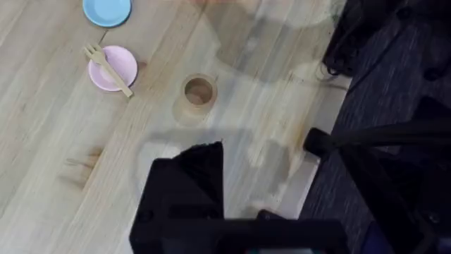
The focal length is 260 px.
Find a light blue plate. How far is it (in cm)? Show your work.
Position in the image: (107, 13)
Opposite edges: (85, 13), (129, 13)
Size in the image = 129 - 85 = 44 px
Real size ≈ 7.3 cm
Distance from the camera = focal length · real size / size in the image = 260 · 7.3 / 44 = 43.1 cm
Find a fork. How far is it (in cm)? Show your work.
Position in the image: (94, 52)
Opposite edges: (87, 44), (125, 83)
Size in the image = √((125 - 87)² + (83 - 44)²) = 54 px
Real size ≈ 9.8 cm
Distance from the camera = focal length · real size / size in the image = 260 · 9.8 / 54 = 47.2 cm
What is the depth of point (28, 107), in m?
0.42
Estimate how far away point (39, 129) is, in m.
0.42
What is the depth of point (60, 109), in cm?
42.8
